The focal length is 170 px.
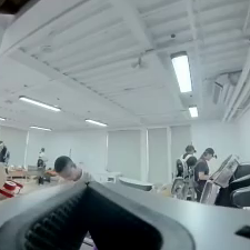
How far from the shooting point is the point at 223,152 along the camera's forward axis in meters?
4.684

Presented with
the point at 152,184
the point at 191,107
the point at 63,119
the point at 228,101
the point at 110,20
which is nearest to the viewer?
the point at 110,20

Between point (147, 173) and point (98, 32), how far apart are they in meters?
4.578

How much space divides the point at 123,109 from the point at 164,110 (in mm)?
1221

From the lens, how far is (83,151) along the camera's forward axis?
542.6cm

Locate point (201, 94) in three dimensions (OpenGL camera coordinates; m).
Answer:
(1.612, 0.609, -3.450)

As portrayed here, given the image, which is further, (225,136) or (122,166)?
(122,166)

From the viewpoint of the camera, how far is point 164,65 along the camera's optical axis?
2229 mm

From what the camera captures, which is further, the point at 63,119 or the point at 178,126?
the point at 178,126

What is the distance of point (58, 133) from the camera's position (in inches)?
205.37

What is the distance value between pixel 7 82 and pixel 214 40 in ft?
12.113

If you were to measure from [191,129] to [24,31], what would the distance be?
503.6cm

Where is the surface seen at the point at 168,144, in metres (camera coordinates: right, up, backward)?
(1.361, -0.634, -5.401)

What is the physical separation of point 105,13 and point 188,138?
4.628m

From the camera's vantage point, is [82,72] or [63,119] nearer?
[82,72]

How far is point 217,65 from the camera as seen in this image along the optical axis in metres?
2.571

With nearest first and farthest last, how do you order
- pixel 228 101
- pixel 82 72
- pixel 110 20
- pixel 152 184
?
1. pixel 110 20
2. pixel 82 72
3. pixel 228 101
4. pixel 152 184

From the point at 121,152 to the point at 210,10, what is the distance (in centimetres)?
463.5

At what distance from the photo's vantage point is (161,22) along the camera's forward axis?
1691 mm

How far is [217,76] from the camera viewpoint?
9.622ft

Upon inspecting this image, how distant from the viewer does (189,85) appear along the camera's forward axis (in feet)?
8.343

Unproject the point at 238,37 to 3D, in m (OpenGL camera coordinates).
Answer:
(1.511, 1.052, -1.875)

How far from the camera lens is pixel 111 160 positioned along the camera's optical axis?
5.562 metres
